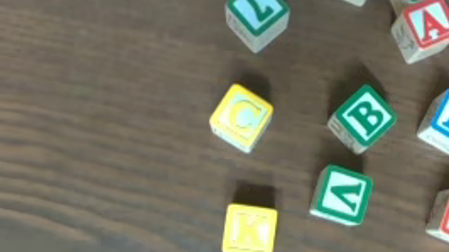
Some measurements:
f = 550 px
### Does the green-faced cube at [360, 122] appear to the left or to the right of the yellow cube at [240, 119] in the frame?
Right.

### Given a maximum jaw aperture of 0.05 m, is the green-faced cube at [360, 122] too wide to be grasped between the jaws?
No.

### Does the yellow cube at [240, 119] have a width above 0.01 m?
Yes.

